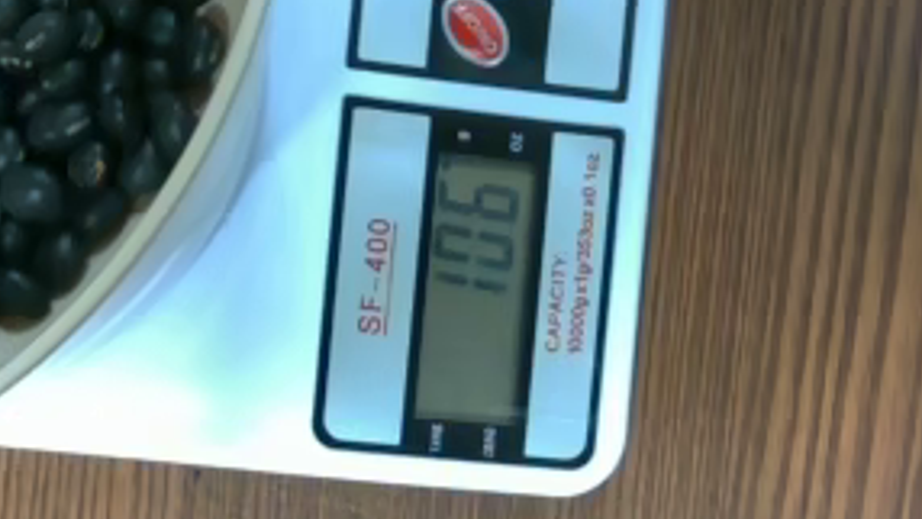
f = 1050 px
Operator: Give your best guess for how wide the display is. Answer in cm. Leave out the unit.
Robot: 2.0
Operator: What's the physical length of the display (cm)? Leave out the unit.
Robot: 5.1
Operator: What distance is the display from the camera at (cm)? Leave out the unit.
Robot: 20.4
